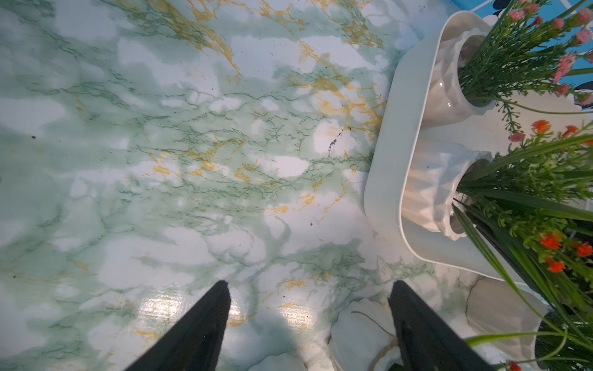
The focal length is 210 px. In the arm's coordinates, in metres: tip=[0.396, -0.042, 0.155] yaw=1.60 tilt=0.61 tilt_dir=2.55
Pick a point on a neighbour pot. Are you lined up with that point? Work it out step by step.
Neighbour pot: at (447, 108)
Going straight down, the gripper lands at: (257, 226)
Gap right in the image ≈ 0.192 m
Gap up in the image ≈ 0.119 m
Image right, in the arm's axes = (cos(yaw), sin(yaw)) = (cos(1.60), sin(1.60)) = (-0.029, 1.000)
Image up, in the arm's axes = (-sin(yaw), cos(yaw)) = (-1.000, -0.029)
Move = gap right · image right + gap up · image up = 0.192 · (-0.029, 1.000) + 0.119 · (-1.000, -0.029) = (-0.125, 0.189) m
Target = tip + move = (0.396, -0.042) + (-0.125, 0.189) = (0.271, 0.147) m
Length of the move = √((-0.125)² + 0.189²) = 0.227 m
Lined up (within 0.02 m)? 0.227 ≥ 0.02, so no
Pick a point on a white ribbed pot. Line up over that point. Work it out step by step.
White ribbed pot: at (441, 160)
Going straight down, the gripper lands at: (257, 226)
Gap right in the image ≈ 0.165 m
Gap up in the image ≈ 0.065 m
Image right, in the arm's axes = (cos(yaw), sin(yaw)) = (cos(1.60), sin(1.60)) = (-0.029, 1.000)
Image up, in the arm's axes = (-sin(yaw), cos(yaw)) = (-1.000, -0.029)
Move = gap right · image right + gap up · image up = 0.165 · (-0.029, 1.000) + 0.065 · (-1.000, -0.029) = (-0.070, 0.163) m
Target = tip + move = (0.396, -0.042) + (-0.070, 0.163) = (0.326, 0.121) m
Length of the move = √((-0.070)² + 0.163²) = 0.177 m
Already lined up (within 0.02 m)? 0.177 ≥ 0.02, so no
